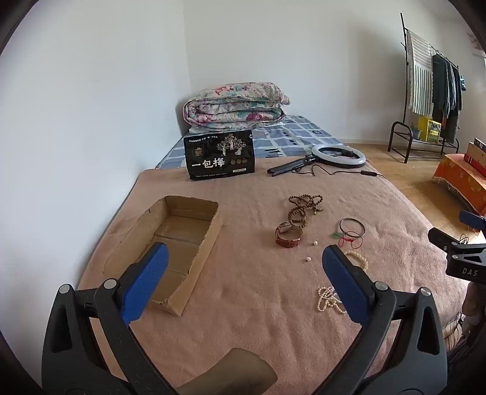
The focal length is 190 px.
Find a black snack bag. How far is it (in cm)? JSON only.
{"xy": [213, 155], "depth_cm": 62.2}
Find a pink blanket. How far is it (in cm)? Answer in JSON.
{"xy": [254, 299], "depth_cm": 28.4}
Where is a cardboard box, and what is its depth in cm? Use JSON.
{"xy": [186, 224], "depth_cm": 44.8}
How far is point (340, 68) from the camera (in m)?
1.400
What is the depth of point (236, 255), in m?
0.368
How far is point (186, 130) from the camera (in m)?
1.387
